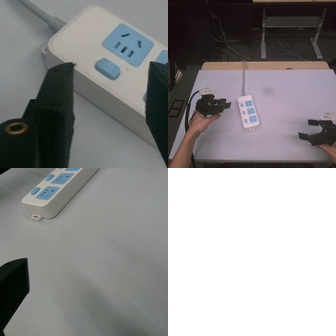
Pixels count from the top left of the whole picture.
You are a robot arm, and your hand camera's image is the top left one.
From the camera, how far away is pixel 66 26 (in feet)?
0.704

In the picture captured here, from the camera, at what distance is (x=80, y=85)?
0.669 feet

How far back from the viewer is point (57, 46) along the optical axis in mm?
202

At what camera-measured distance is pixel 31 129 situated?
0.070m

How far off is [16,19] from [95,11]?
75mm

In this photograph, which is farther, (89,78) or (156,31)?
(156,31)

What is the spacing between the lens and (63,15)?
26.1 cm

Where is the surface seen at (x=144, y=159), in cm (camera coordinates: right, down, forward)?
(4.4, 5.5, 19.6)

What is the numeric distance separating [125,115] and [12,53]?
0.108 meters

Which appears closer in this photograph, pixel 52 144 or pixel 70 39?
pixel 52 144

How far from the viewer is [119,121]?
0.682ft

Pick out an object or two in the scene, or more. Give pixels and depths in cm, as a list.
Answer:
- strip (131, 85): 19.4 cm

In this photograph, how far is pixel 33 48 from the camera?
0.232 m

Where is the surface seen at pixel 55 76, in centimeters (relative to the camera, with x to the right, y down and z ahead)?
(-1.0, -0.3, 9.3)

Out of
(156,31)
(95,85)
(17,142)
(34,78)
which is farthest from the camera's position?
(156,31)

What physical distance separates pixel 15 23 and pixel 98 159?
14.1 centimetres

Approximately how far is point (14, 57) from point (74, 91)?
0.059 metres

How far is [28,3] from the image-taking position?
0.795 ft
